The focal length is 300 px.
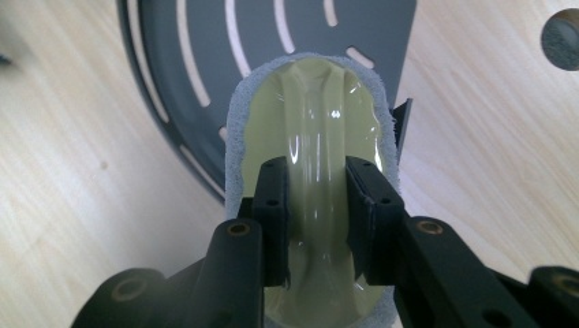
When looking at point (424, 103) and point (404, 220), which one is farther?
point (424, 103)

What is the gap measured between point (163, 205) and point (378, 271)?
0.673ft

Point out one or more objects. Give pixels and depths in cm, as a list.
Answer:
- scrubber (314, 137): 9.2 cm

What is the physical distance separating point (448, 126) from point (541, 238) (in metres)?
0.117

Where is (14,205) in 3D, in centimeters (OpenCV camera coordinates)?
(-22.7, 3.5, 24.4)

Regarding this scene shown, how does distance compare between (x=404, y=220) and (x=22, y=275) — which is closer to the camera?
(x=404, y=220)

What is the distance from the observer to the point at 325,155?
3.62 inches

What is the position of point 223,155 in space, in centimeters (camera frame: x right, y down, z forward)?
(-5.3, -0.7, 23.8)

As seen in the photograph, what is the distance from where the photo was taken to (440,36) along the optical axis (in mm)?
236

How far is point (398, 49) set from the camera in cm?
23.7

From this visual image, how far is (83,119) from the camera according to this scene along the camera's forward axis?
24.3 cm

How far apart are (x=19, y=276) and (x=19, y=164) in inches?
3.62

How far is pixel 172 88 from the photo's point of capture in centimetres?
23.8

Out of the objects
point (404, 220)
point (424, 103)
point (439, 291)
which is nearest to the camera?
point (439, 291)

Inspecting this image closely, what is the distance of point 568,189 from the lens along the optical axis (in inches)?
9.26

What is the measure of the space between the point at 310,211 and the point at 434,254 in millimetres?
38

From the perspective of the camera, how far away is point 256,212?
0.076 meters

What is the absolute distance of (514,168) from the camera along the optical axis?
23.6cm
